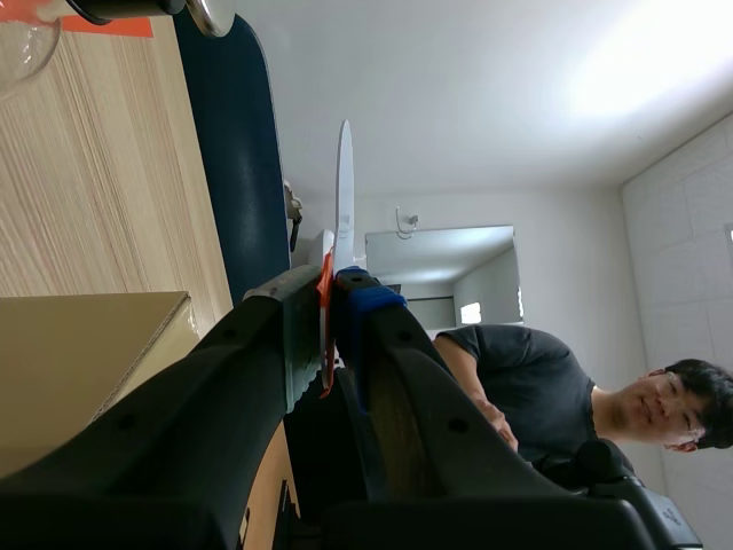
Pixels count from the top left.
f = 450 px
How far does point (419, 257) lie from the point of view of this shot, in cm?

I'd estimate 331.9 centimeters.

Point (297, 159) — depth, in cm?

The depth is 231.3 centimeters.

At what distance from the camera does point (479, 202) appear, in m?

The depth is 2.975 meters.

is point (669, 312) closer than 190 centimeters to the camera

Nope.

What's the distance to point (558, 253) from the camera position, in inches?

Maybe 114.4 inches.

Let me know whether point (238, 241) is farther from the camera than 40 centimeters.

Yep.

